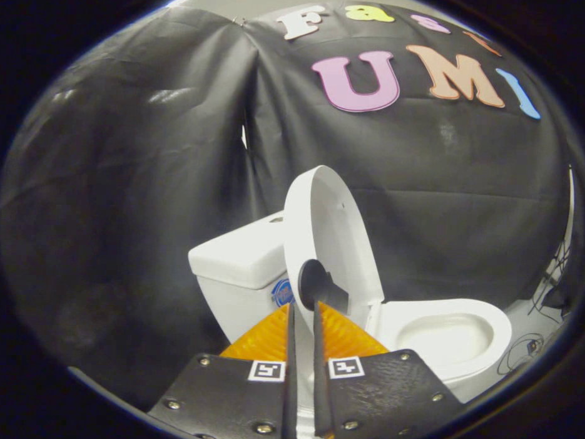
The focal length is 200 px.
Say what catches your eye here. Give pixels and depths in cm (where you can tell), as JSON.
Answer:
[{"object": "dark knob-like handle", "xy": [318, 285]}, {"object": "white lid", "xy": [331, 225]}, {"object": "blue sticker", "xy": [283, 293], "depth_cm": 21.1}]

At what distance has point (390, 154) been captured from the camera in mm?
596

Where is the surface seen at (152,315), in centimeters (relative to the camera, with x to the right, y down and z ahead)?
(-37.9, 28.7, 39.5)

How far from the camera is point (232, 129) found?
579 mm

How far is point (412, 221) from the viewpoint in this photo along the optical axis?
1.979 feet

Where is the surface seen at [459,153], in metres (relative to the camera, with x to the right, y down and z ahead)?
(0.542, -0.258, 0.473)

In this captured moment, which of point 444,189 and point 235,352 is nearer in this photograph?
point 235,352

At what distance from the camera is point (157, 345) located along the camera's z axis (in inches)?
14.73

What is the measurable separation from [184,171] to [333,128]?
0.521m

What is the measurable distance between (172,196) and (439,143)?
0.824 metres

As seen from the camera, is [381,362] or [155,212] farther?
[155,212]

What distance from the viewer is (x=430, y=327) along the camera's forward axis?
0.335m

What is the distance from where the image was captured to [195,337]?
18.17 inches

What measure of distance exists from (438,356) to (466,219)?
0.501 m

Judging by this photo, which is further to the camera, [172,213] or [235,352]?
[172,213]

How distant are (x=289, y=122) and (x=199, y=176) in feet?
1.371

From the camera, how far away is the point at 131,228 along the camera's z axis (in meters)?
0.397

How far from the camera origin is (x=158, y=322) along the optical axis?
1.313 ft
